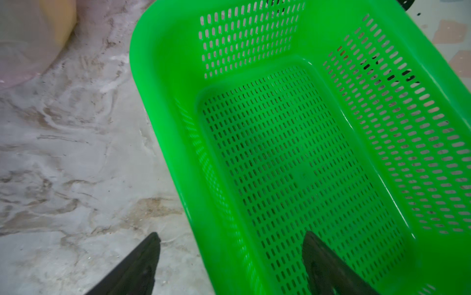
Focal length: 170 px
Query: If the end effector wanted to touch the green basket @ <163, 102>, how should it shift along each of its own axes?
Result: 46 millimeters left, 61 millimeters up, 54 millimeters forward.
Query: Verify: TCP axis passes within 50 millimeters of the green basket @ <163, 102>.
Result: No.
